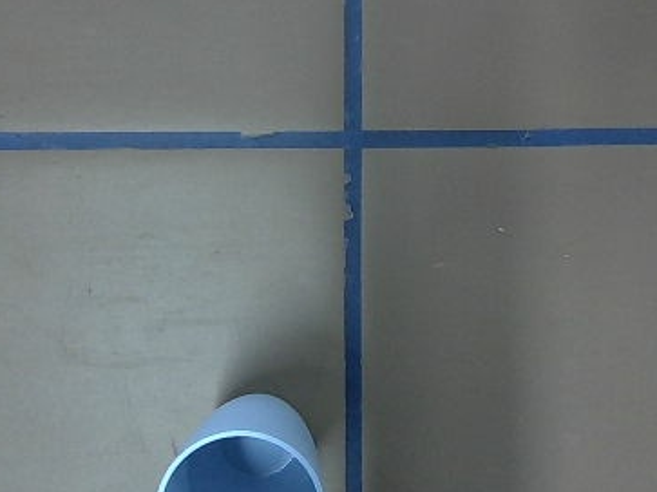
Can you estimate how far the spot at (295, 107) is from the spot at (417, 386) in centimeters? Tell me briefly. The distance from the spot at (417, 386) to the spot at (295, 107) is 17.9 cm.
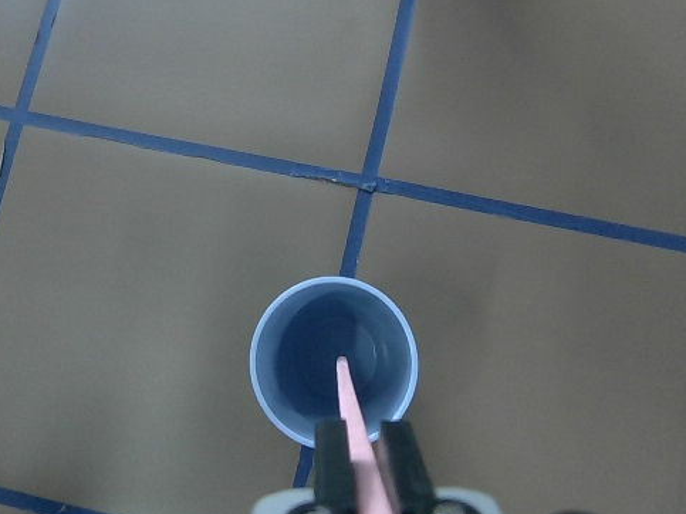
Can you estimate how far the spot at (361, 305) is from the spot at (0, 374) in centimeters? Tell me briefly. The distance from the spot at (0, 374) to the spot at (361, 305) is 24.1 cm.
